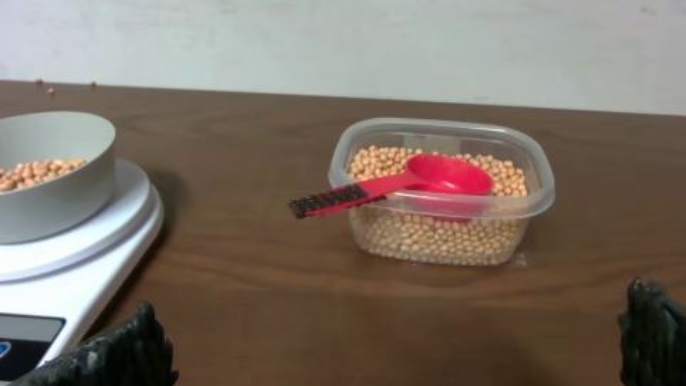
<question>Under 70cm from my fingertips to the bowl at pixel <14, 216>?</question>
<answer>yes</answer>
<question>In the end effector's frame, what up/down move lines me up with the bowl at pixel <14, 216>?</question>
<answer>6.5cm down</answer>
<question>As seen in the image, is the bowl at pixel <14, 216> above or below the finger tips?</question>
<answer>above</answer>
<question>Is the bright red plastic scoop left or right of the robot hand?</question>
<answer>right</answer>
